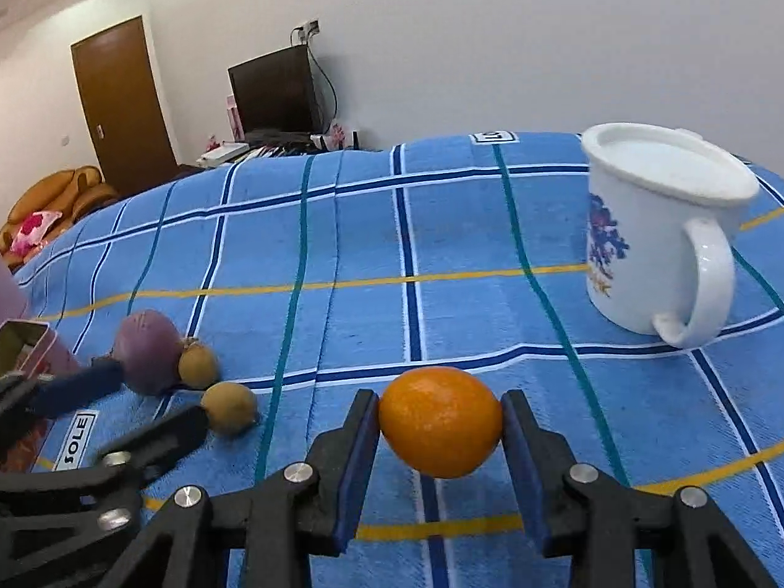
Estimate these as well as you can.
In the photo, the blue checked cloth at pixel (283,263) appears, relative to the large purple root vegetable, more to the right.
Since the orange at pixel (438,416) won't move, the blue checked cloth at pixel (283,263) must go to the right in the image to meet it.
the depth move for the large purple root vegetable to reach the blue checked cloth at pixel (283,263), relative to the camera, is farther
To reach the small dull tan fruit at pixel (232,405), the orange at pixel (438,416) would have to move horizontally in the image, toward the left.
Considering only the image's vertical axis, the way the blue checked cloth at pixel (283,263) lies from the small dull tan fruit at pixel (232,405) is up.
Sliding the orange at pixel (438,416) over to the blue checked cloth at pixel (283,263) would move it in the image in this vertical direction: up.
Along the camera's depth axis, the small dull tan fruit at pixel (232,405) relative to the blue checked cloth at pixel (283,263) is closer.
